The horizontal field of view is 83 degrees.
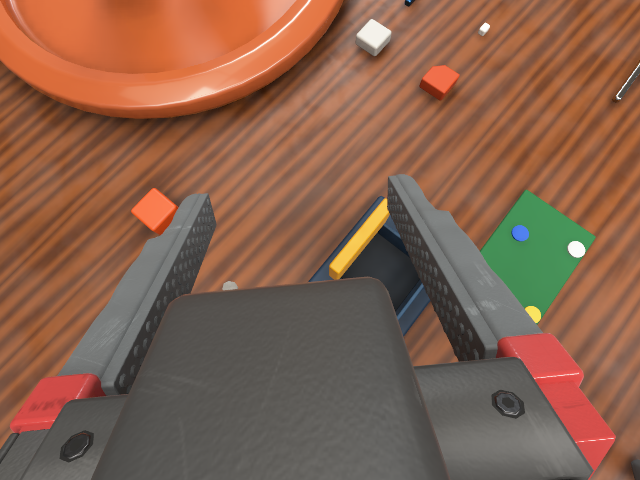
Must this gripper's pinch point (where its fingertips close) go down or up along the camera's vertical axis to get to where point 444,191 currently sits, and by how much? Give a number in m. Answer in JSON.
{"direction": "up", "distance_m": 0.032}

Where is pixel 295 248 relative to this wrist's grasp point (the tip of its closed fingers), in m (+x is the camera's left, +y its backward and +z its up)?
(0.015, -0.191, -0.027)

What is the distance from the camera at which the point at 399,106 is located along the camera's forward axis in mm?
394

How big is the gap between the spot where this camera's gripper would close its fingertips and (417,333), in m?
0.224

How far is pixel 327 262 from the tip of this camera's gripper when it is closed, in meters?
0.180

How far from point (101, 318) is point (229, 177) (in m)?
0.298

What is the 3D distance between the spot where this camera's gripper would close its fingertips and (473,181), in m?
0.267

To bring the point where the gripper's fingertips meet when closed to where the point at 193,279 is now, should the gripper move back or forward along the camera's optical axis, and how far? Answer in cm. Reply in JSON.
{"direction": "back", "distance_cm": 3.4}

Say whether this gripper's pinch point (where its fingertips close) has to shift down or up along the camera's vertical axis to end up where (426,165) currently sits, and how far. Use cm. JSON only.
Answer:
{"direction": "up", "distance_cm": 6.0}

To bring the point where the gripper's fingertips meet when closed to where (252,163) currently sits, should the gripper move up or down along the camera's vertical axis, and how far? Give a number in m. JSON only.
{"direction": "up", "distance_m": 0.063}

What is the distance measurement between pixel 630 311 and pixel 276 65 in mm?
421

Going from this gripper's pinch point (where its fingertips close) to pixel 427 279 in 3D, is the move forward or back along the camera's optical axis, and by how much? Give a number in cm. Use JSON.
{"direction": "back", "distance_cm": 5.3}

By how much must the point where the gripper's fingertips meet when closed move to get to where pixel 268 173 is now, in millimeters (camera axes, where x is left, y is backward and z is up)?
(45, -211, 52)

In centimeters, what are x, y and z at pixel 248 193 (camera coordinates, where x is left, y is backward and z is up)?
(7.4, -37.3, 4.8)

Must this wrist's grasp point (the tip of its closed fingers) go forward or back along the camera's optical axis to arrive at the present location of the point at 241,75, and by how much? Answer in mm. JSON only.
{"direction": "forward", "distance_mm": 201}

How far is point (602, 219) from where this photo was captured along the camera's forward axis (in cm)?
35.9

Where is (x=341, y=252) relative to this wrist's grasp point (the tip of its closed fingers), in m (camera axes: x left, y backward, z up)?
(-0.025, -0.101, -0.028)

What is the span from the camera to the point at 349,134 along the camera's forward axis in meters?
0.387

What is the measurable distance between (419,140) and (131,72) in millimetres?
321

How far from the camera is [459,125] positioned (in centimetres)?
38.7
